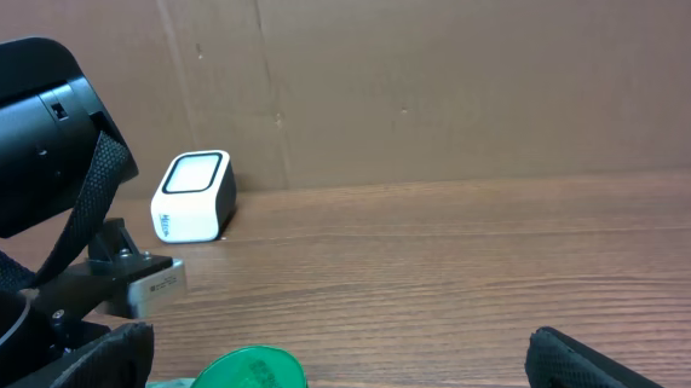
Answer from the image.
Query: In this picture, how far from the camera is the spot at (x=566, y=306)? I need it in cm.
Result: roughly 34.6 cm
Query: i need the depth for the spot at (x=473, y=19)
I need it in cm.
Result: roughly 52.3 cm
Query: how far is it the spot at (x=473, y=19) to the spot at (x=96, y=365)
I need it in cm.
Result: roughly 56.5 cm
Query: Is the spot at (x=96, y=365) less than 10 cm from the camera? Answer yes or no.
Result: yes
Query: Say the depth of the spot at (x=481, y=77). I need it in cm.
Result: roughly 55.2 cm
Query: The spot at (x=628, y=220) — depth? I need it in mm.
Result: roughly 463 mm
